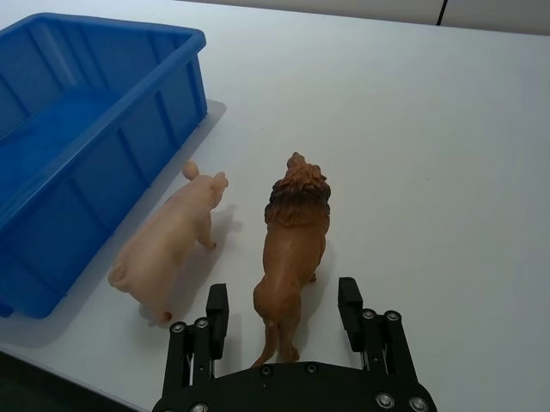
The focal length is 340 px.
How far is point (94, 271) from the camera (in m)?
0.211
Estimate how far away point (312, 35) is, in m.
0.417
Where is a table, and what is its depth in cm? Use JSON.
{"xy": [447, 154], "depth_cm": 27.0}
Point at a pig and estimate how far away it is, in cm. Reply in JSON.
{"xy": [168, 245], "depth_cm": 17.2}
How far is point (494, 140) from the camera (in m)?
0.279
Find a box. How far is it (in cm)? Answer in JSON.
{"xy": [96, 161], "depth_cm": 19.6}
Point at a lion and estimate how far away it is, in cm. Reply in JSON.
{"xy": [295, 232], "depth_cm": 16.0}
